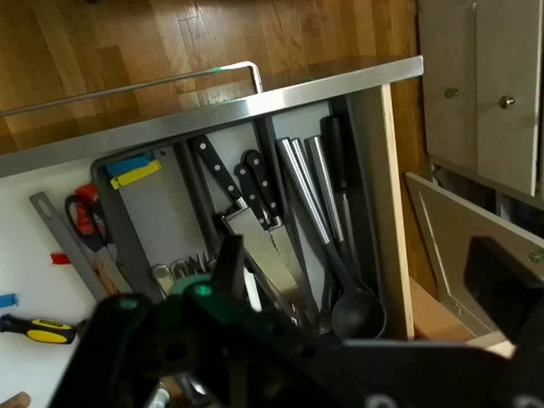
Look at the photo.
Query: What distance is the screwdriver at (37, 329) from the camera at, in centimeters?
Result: That's 56.7 centimeters.
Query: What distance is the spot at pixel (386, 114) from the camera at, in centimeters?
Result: That's 51.0 centimeters.
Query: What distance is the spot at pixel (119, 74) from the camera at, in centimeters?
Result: That's 118.7 centimeters.
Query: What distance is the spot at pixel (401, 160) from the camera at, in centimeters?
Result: That's 143.6 centimeters.
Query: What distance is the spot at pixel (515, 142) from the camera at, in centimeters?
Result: That's 102.5 centimeters.
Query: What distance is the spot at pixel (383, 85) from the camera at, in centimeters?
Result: That's 49.6 centimeters.
